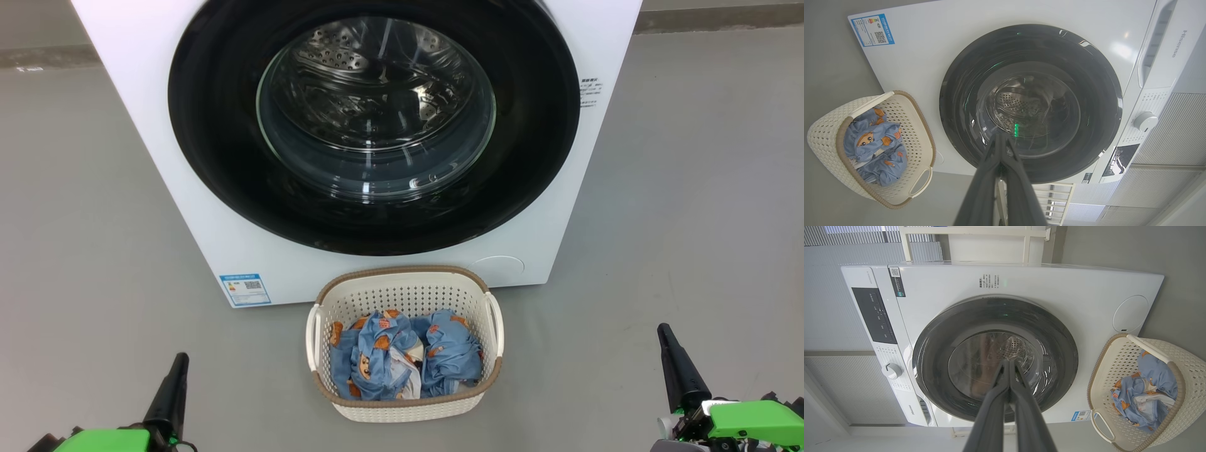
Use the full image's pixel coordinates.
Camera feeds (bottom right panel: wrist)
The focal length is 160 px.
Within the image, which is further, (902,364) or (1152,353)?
(902,364)

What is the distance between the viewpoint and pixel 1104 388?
0.491 meters

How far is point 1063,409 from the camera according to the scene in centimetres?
58.1

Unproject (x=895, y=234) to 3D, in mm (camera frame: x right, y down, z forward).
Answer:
(-735, -697, 986)

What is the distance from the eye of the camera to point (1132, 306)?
0.394 m

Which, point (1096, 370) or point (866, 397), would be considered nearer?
point (1096, 370)

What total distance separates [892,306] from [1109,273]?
52.3cm

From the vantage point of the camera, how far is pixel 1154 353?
291mm

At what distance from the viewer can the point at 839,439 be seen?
5.679 ft

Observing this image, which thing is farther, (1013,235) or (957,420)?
(1013,235)

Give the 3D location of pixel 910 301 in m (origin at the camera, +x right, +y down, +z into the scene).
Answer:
(-0.231, -0.089, 0.366)

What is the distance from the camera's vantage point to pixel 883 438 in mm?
1771

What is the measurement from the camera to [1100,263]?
0.621 meters

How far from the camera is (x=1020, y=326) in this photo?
0.379 metres

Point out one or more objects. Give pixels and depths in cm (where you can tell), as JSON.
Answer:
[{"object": "dial", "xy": [891, 371], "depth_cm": 45.4}, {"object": "white rack", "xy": [972, 231]}, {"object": "door", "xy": [929, 364], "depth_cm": 40.9}, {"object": "basket", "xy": [1190, 364]}]

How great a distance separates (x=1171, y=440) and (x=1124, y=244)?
22.86 inches

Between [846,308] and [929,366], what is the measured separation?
130.3 cm

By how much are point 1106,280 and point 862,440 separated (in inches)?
108.12
